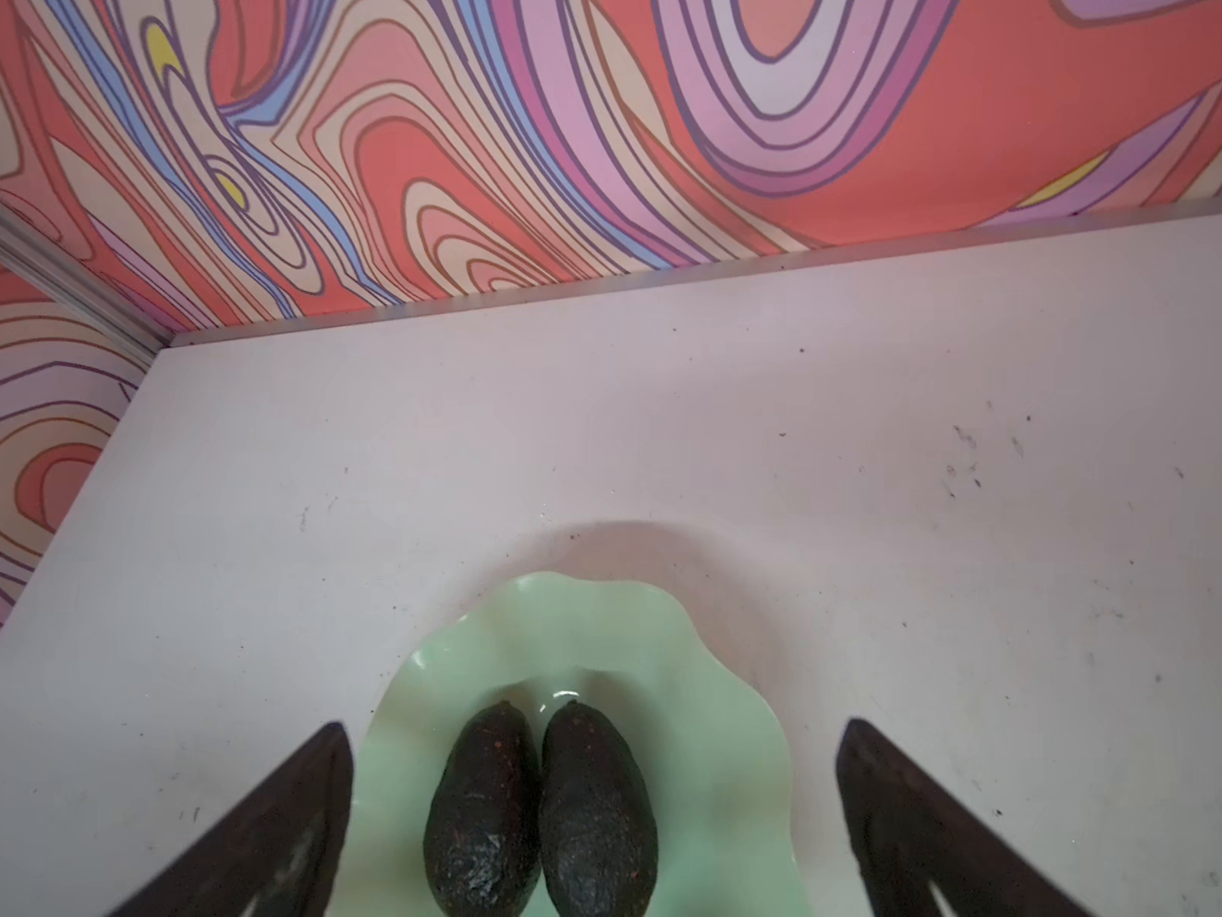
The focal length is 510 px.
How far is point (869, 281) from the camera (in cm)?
39.7
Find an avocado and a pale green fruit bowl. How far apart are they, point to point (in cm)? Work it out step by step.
Avocado: at (597, 823), depth ≈ 23.5 cm
Pale green fruit bowl: at (562, 638), depth ≈ 29.4 cm
Difference in the image plane ≈ 6.3 cm
Depth difference = 29.4 - 23.5 = 5.9 cm
Distance = sqrt(difference in the image plane^2 + depth difference^2) = sqrt(6.3^2 + 5.9^2) = 8.6 cm
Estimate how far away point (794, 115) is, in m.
0.367
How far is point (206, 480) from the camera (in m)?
0.494
